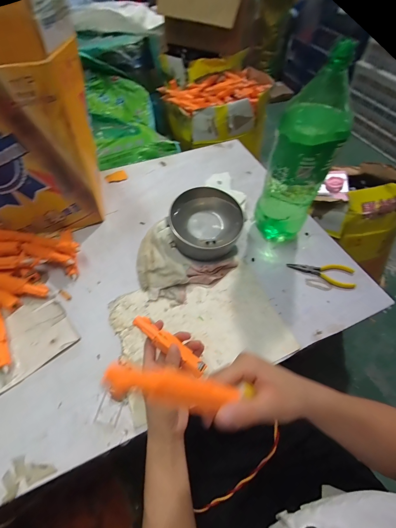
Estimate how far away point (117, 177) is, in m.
0.651
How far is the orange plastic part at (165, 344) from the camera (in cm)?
36.3
